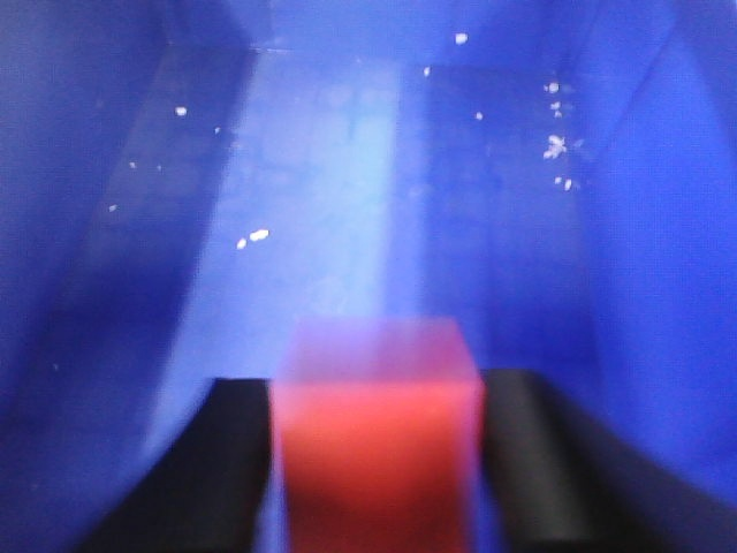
What depth would a depth sensor at the camera report for the red block at (377, 442)? Use meters. Reply in plain English.
The z-distance from the camera to the red block at (377, 442) is 0.095 meters.
What is the depth value of pixel (715, 408)? Use meters. Reply in plain English.
The distance from the camera to pixel (715, 408) is 0.223 meters.
Looking at this photo, what's the depth of pixel (434, 222)? Use meters. Reply in plain English.
Pixel (434, 222) sits 0.368 meters from the camera.
need distance pixel (471, 69) to the red block at (377, 442)
Use meters. Reply in plain English.
Between pixel (471, 69) and the red block at (377, 442), the distance is 0.408 meters.
quick q: pixel (343, 527) farther from cam than pixel (471, 69)?
no
